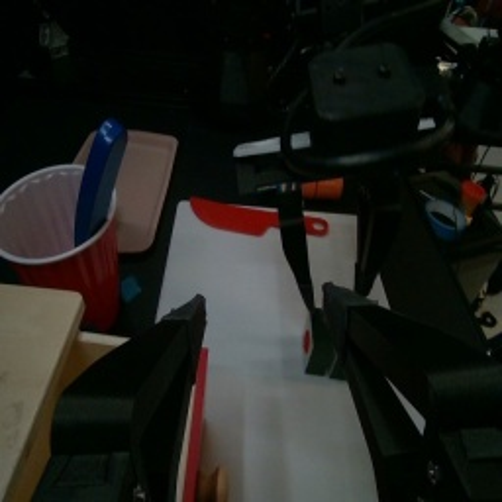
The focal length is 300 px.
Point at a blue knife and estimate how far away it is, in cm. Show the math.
Location: (99, 167)
Opposite edges: (83, 179), (113, 187)
Size in pixels = √((113 − 83)² + (187 − 179)²) = 31 px
True size ≈ 2.2 cm
Distance from the camera = focal length × true size ÷ size in pixels = 300 × 2.2 ÷ 31 = 21.3 cm
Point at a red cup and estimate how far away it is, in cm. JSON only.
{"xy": [50, 236], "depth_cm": 29.0}
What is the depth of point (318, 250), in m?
0.396
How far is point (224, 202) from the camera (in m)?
0.437
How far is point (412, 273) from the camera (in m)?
0.389
